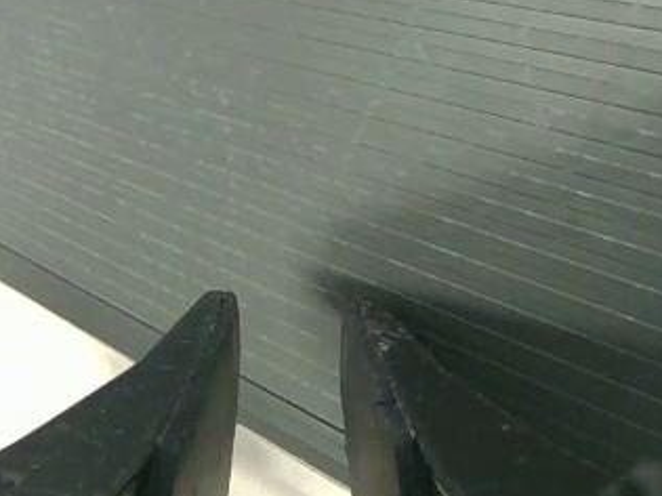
Q: Work out whether point (198, 141) or point (600, 89) is the more distant one. Reply in plain English.
A: I'd go with point (198, 141).
Q: Range to point (223, 360)? Report lengths in cm. Reply in plain English.
A: Around 12.8 cm.
Q: Report the depth value at point (442, 78). Report lengths in cm. Reply in plain English.
A: Estimated at 12.3 cm.
